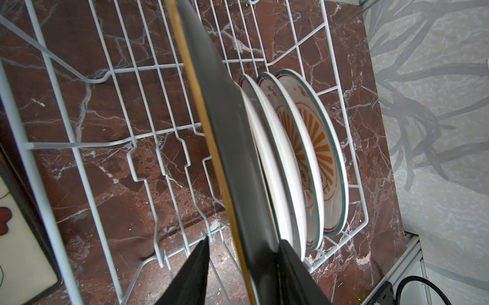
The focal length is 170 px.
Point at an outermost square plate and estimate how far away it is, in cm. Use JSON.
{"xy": [308, 103], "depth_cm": 14.8}
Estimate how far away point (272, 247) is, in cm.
8.5
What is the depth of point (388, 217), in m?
0.51
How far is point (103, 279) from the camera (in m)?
0.21
